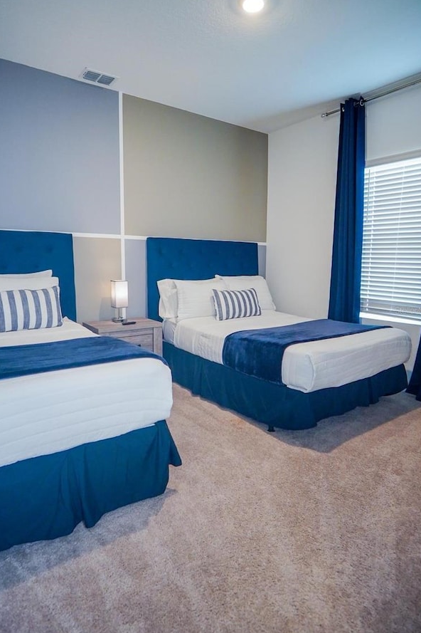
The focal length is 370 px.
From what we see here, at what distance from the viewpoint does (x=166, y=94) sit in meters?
3.48

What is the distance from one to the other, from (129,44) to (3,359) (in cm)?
237

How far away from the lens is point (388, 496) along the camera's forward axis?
193cm

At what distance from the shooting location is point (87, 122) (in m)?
3.30

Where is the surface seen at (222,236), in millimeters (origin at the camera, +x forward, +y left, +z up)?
(4372, -139, 956)

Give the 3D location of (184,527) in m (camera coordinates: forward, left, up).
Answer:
(1.70, 0.12, -0.96)

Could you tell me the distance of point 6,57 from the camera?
111 inches

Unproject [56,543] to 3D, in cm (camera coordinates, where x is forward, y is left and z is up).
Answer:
(161, 67, -98)

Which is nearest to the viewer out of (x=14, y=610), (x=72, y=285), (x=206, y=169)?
(x=14, y=610)

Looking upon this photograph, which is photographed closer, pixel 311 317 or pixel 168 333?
pixel 168 333

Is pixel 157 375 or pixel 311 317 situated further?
pixel 311 317

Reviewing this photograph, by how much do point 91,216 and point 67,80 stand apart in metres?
1.15

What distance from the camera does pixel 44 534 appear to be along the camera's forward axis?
1606mm

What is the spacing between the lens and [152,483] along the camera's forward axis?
189 cm

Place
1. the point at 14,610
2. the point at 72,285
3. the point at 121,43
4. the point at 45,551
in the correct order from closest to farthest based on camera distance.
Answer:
the point at 14,610 < the point at 45,551 < the point at 121,43 < the point at 72,285

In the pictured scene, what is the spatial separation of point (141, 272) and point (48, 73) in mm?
1868

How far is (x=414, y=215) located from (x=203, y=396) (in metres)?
2.51

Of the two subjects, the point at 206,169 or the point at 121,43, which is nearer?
the point at 121,43

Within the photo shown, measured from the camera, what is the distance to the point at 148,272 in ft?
12.4

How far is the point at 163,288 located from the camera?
12.4 ft

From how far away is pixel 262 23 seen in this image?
2.41 meters

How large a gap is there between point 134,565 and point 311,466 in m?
1.14

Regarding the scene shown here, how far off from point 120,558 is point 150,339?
201 cm
